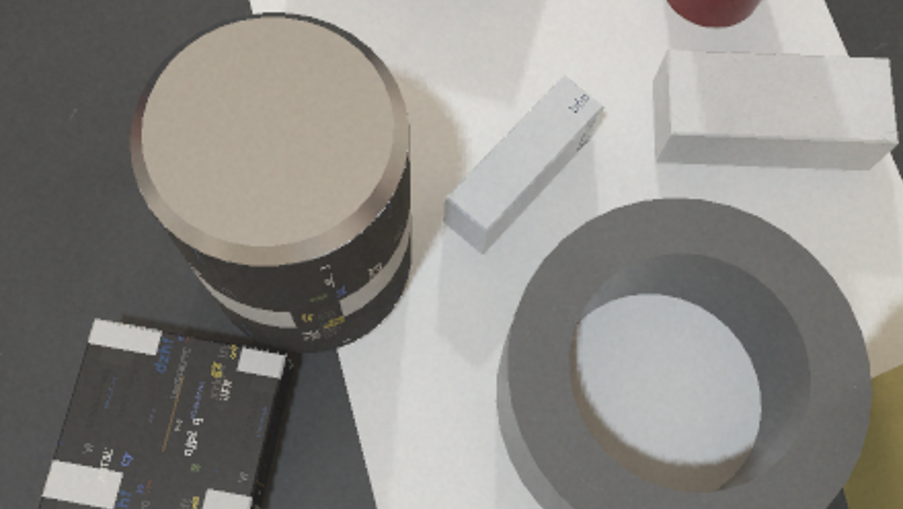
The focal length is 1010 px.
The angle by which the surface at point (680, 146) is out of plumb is 0 degrees.
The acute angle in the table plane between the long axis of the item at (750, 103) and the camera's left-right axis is 1 degree.
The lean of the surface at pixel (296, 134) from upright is 90 degrees.
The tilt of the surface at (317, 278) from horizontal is 90 degrees.
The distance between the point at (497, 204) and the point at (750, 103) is 0.10 m.
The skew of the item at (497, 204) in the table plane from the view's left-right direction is 49 degrees.
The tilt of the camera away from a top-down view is 18 degrees.
